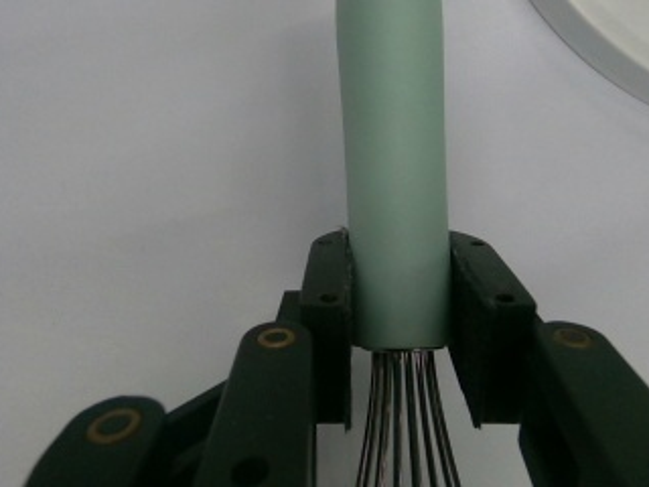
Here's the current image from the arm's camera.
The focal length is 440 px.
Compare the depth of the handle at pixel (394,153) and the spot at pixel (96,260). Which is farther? the spot at pixel (96,260)
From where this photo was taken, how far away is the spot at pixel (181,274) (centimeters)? 13.4 cm
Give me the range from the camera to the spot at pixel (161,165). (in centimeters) 14.0 cm
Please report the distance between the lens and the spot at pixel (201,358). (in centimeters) 12.9 cm
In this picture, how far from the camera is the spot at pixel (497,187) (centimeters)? 14.7 cm
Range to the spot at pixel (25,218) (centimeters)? 13.4 cm
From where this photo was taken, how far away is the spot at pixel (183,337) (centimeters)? 13.0 cm
